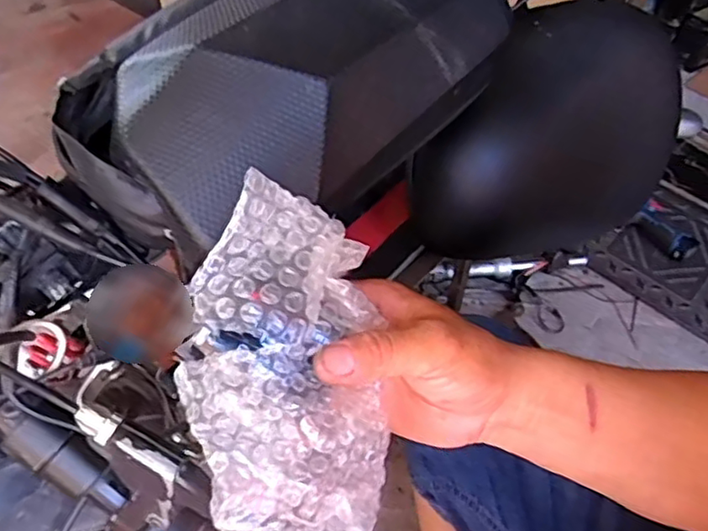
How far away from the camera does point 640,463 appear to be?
15.01 inches

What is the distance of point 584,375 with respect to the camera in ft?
1.244

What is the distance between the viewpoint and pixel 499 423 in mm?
373

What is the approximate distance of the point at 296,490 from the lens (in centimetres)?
29.3

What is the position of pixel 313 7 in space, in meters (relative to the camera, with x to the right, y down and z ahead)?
(-0.022, -0.141, 0.346)

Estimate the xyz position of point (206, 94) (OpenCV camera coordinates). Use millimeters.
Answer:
(-74, -86, 322)

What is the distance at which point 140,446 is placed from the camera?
0.318 meters

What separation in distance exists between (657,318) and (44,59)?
1.079 meters

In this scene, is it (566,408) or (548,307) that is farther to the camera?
(548,307)

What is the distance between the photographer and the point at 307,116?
0.330 metres

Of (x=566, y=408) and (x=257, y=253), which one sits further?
(x=566, y=408)

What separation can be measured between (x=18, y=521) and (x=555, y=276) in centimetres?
97.8

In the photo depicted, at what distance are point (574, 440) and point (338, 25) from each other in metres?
0.276

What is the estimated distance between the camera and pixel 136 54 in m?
0.338

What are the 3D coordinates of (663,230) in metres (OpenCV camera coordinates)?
(0.592, -0.067, 1.193)

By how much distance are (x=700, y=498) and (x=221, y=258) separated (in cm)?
32.5

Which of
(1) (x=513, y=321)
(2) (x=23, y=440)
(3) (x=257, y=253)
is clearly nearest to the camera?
(3) (x=257, y=253)

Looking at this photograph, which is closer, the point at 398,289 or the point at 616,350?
the point at 398,289

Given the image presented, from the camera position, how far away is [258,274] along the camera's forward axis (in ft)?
0.970

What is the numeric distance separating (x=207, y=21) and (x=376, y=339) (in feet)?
0.626

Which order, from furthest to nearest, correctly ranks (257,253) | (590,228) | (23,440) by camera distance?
(590,228) → (23,440) → (257,253)

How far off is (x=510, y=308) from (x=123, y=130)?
90.5cm

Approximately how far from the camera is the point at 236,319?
0.287 m
